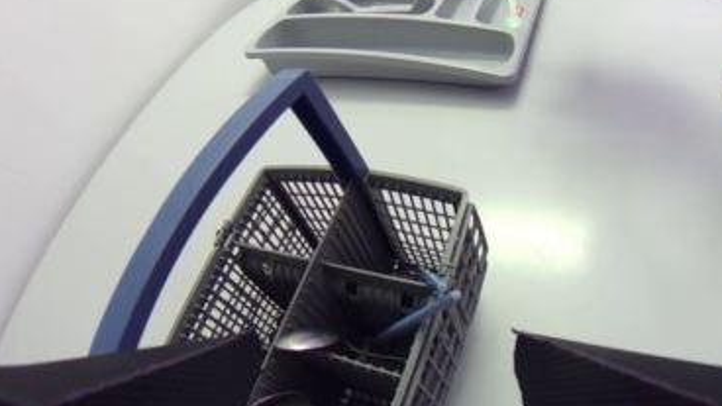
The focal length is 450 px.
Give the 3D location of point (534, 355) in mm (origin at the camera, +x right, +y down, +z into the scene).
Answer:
(39, 35, 91)

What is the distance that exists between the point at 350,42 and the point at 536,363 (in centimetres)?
56.1

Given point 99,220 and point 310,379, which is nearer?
point 310,379

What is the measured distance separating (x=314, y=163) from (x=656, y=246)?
0.34m

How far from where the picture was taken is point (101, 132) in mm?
656

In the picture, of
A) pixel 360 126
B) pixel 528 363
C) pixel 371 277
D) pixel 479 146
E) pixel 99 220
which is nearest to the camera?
pixel 528 363

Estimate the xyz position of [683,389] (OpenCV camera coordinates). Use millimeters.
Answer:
(44, 25, 45)

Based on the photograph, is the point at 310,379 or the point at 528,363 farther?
the point at 310,379

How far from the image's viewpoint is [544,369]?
8.6 cm

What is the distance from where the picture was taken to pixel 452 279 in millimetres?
223

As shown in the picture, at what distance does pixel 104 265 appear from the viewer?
492 millimetres

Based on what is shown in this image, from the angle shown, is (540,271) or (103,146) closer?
(540,271)

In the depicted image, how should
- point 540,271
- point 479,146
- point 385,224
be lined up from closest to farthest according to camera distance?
point 385,224
point 540,271
point 479,146

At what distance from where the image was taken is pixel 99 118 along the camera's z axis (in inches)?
25.52

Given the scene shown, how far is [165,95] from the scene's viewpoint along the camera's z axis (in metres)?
0.71

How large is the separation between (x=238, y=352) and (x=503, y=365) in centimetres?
25.2

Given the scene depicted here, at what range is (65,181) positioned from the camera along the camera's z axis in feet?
1.99

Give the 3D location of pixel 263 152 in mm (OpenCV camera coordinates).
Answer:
(-115, -61, 515)

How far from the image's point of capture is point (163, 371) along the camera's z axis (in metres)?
0.06

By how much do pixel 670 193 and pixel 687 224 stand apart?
0.04 meters

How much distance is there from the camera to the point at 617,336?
0.894 feet

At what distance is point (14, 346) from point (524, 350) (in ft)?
2.21

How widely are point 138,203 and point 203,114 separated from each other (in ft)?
0.53
